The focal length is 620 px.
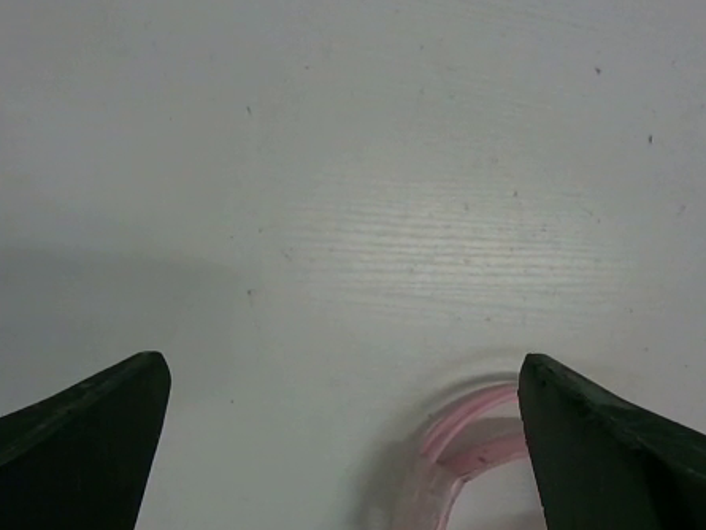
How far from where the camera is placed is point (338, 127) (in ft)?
1.09

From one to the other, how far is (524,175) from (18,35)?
26.9 cm

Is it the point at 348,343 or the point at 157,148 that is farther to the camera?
the point at 348,343

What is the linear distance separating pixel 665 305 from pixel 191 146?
11.77 inches

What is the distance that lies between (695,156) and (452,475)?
9.78 inches

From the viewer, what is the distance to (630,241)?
1.234 ft

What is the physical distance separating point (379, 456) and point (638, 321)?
0.18 m

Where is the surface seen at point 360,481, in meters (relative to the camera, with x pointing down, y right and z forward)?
(0.124, 0.005, 0.348)

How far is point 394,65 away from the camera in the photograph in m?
0.34

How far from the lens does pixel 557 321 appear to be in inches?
14.52

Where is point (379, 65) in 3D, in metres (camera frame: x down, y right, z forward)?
(-0.106, 0.015, 0.336)

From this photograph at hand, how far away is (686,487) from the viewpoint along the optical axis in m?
0.07

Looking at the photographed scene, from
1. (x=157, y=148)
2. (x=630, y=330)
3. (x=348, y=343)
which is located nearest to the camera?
(x=157, y=148)

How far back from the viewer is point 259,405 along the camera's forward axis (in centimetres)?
33.3

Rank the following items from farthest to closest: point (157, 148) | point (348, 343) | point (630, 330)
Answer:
1. point (630, 330)
2. point (348, 343)
3. point (157, 148)

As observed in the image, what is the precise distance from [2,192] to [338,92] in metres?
0.17

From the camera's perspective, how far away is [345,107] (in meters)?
0.33

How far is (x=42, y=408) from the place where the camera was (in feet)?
0.35

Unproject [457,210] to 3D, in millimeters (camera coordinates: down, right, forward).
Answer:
(-31, 59, 351)

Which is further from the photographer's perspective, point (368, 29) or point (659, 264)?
point (659, 264)

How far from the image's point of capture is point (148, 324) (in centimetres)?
31.8

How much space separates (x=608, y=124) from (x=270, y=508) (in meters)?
0.30

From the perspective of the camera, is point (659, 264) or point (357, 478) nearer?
point (357, 478)
